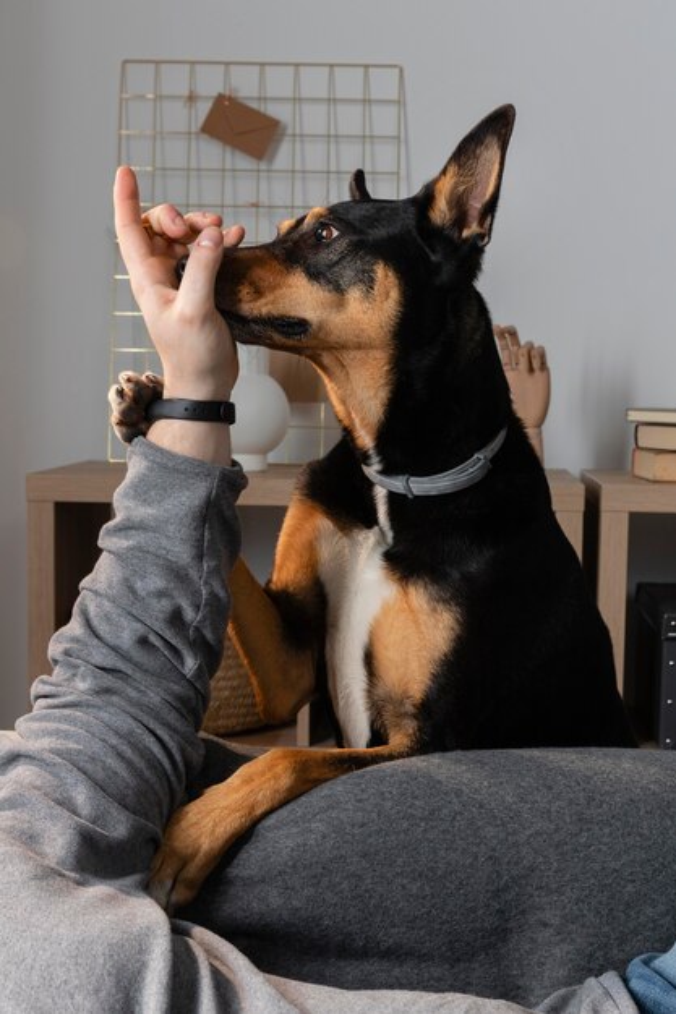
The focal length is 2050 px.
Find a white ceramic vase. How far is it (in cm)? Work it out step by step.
Position in the image: (256, 410)
Endpoints: (256, 347), (258, 470)
Apparent span = √((258 − 256)² + (470 − 347)²) = 123 px
True span ≈ 16.3 cm
Depth = focal length × true span ÷ apparent span = 2050 × 16.3 ÷ 123 = 271.7 cm
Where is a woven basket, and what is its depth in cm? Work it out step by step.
Position in the image: (231, 697)
Endpoints: (229, 635), (231, 734)
Apparent span = √((231 − 229)² + (734 − 635)²) = 99 px
True span ≈ 13.1 cm
Depth = focal length × true span ÷ apparent span = 2050 × 13.1 ÷ 99 = 271.3 cm
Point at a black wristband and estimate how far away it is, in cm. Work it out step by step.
Position in the image: (190, 410)
Endpoints: (146, 409), (234, 412)
Apparent span = √((234 − 146)² + (412 − 409)²) = 88 px
True span ≈ 6.4 cm
Depth = focal length × true span ÷ apparent span = 2050 × 6.4 ÷ 88 = 149.1 cm
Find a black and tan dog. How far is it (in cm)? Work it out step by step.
Position in the image: (399, 509)
Endpoints: (399, 755), (483, 120)
Apparent span = √((483 − 399)² + (755 − 120)²) = 641 px
True span ≈ 54.6 cm
Depth = focal length × true span ÷ apparent span = 2050 × 54.6 ÷ 641 = 174.6 cm
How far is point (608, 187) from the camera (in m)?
2.88
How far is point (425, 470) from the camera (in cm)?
173.2
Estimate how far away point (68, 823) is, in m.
1.37
